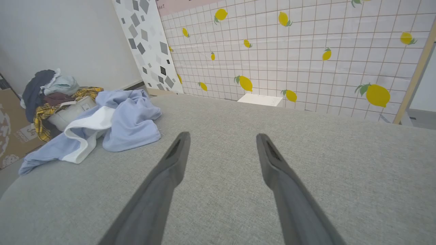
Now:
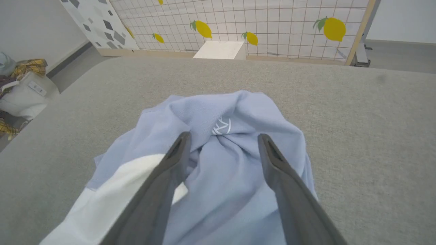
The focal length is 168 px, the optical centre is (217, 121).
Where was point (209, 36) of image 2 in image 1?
[250, 89]
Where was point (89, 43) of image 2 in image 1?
[142, 82]
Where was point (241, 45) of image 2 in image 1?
[280, 100]
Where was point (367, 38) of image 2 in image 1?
[411, 107]
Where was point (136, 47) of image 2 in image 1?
[181, 91]
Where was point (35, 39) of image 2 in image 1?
[100, 73]
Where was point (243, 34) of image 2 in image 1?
[282, 91]
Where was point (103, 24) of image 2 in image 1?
[159, 69]
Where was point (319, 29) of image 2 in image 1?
[361, 94]
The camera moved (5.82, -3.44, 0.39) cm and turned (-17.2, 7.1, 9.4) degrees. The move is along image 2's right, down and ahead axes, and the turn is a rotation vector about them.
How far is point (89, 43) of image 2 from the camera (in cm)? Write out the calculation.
Same point in image 1: (142, 82)
Lens distortion: too large to triangulate
Estimated depth ≈ 170.1 cm
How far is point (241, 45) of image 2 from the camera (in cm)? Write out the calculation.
Same point in image 1: (280, 100)
Lens distortion: small
With the camera's turn undone = (280, 100) rotated by (17.2, -7.1, -9.4) degrees = (253, 38)
Disparity in x = 253 − 241 = 12 px
Pixels from centre = 253 − 217 = 36 px
Depth = (focal length × move right − pixels from centre × move ahead) ÷ disparity = (168 × 5.82 − 36 × 0.39) ÷ 12 = (977.76 − 14.04) ÷ 12 = 963.72 ÷ 12 = 80.3 cm
